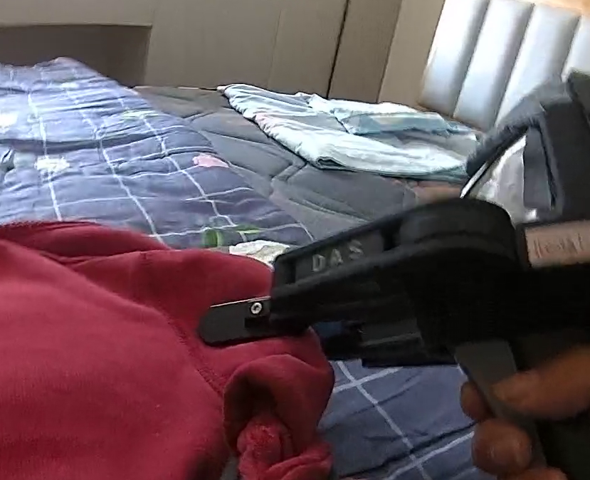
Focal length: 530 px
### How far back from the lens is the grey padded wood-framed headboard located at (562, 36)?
123.4 cm

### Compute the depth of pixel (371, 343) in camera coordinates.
21.2 cm

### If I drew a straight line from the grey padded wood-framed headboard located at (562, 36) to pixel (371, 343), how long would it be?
137.9 cm

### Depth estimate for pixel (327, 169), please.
78.4 cm

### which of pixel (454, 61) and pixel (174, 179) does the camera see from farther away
pixel (454, 61)

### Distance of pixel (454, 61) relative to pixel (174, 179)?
130.1 cm

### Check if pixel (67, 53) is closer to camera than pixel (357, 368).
no

